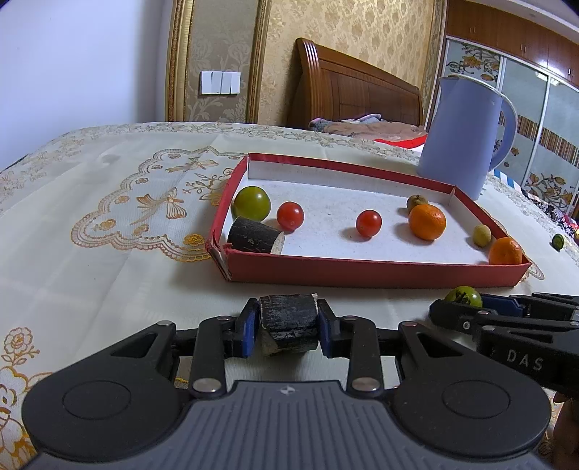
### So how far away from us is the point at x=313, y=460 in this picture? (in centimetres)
Depth: 4 cm.

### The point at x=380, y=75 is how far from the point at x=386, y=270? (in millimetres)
The distance is about 1899 mm.

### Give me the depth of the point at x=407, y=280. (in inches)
8 in or so.

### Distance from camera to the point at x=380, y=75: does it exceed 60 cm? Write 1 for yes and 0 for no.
1

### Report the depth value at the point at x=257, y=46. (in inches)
35 in.

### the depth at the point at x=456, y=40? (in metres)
That's 2.24 m.

